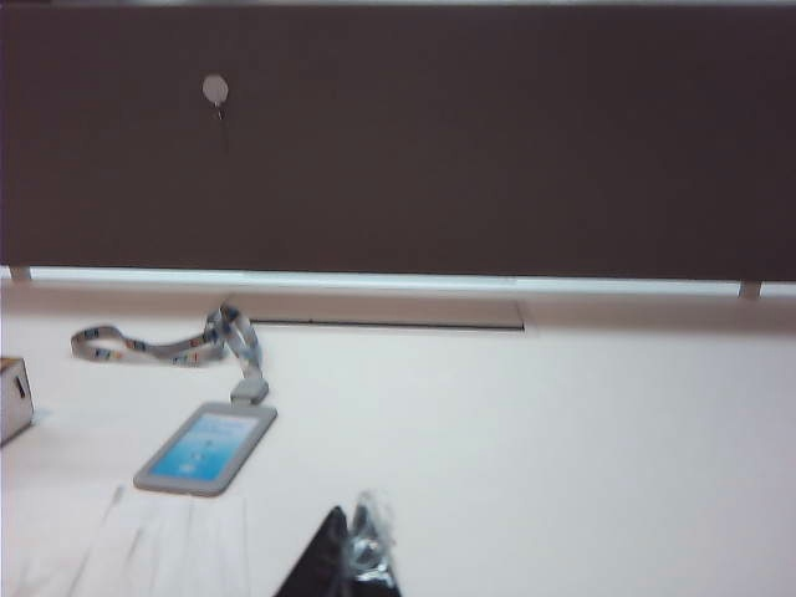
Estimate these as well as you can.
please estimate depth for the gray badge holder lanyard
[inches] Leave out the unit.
24.5

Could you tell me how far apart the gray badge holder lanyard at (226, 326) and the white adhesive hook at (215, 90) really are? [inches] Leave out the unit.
11.4

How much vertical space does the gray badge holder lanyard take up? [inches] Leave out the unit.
0.7

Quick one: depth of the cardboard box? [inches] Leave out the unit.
17.6

